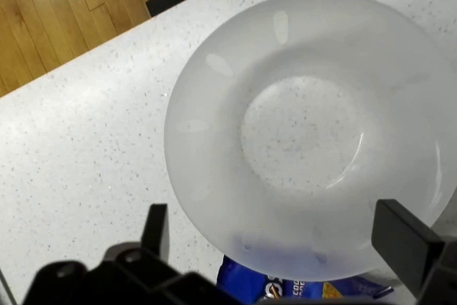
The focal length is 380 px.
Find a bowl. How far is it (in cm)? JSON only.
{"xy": [318, 114], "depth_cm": 33.6}
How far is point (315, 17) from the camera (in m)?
0.268
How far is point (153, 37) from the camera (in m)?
0.357
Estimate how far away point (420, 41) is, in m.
0.242
